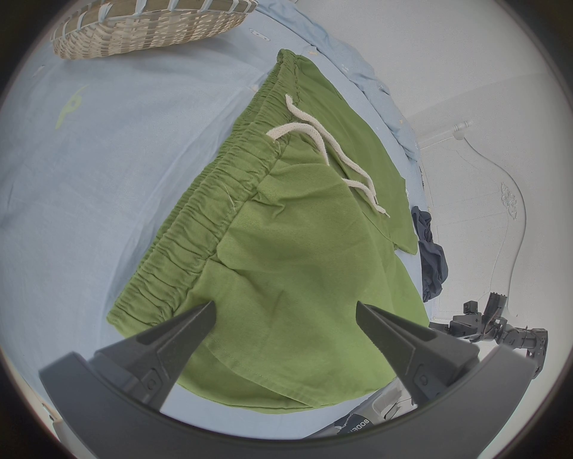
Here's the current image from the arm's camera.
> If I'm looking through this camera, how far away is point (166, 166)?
3.2 inches.
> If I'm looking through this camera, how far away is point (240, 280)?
3.7 inches.
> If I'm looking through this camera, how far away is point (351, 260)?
3.9 inches.
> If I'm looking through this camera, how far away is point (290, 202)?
4.0 inches.
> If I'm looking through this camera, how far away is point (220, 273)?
3.5 inches.
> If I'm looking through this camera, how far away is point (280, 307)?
3.8 inches.
